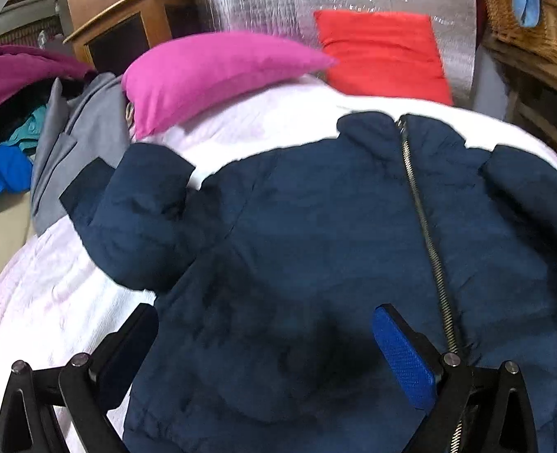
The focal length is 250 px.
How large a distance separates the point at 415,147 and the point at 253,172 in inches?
7.47

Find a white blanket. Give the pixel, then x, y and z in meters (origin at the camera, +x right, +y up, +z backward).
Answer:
[50,279], at (-0.334, -0.077, -0.252)

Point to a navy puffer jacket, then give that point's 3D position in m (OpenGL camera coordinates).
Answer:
(305, 238), at (0.024, -0.011, -0.223)

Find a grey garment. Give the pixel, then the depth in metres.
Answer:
(79, 140), 0.399 metres

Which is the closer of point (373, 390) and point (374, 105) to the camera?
point (373, 390)

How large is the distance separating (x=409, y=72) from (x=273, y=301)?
0.72 meters

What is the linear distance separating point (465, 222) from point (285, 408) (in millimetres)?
230

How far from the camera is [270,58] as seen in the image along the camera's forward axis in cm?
37.2

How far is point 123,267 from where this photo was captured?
0.563 ft

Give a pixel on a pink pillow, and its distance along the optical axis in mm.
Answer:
(214, 70), 344 mm

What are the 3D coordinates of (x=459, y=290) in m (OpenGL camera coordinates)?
(0.148, -0.050, -0.162)

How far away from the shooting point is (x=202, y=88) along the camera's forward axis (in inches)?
13.79

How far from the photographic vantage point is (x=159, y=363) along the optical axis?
149 mm

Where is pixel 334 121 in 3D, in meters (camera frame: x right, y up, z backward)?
(0.113, 0.207, -0.463)

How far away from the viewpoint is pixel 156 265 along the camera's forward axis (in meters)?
0.18

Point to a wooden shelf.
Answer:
(543, 61)

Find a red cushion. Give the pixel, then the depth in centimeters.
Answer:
(379, 53), 56.3 centimeters

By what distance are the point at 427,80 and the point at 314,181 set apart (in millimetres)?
614

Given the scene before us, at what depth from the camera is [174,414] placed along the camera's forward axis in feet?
0.40

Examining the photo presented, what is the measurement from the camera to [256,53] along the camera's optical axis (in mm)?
363

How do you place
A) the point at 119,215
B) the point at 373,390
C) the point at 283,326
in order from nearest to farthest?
1. the point at 373,390
2. the point at 283,326
3. the point at 119,215

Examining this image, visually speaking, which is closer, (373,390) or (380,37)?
(373,390)

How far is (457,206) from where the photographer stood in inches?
8.48
